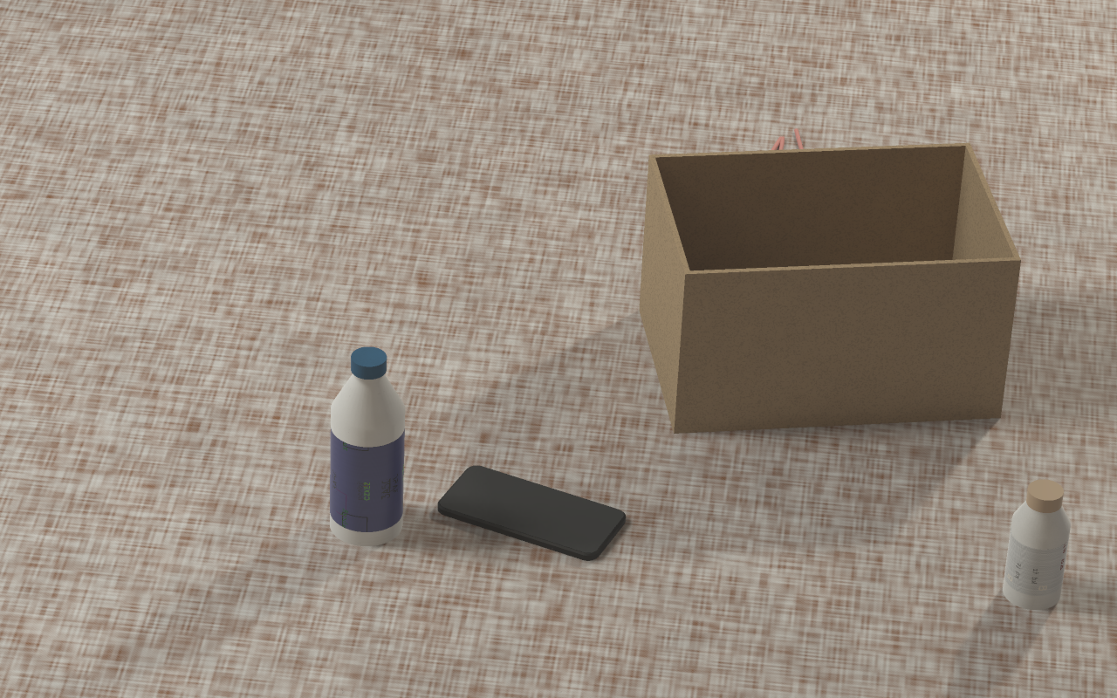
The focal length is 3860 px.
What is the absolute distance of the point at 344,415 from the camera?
10.600ft

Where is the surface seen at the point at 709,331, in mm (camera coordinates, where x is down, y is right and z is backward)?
(-16, 133, -3393)

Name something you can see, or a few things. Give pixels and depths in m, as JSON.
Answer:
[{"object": "phone", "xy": [531, 512], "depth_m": 3.330}]

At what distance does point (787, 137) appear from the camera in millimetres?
3886

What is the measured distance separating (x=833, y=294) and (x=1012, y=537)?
29.1cm

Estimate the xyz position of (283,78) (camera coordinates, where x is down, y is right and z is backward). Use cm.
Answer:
(-27.6, -28.1, -394.1)

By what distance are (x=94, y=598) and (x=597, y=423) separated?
0.51m

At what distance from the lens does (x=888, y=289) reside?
339.4cm

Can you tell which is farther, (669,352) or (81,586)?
(669,352)

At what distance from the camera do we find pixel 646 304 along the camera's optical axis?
3.57 m

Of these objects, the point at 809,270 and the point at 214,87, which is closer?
the point at 809,270

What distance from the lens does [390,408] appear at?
323.2cm

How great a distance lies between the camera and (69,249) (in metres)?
3.66

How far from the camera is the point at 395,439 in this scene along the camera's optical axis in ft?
10.65

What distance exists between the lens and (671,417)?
345.9 cm

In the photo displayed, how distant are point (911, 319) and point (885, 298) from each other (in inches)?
1.37

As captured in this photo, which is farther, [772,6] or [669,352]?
[772,6]

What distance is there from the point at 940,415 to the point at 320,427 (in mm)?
558
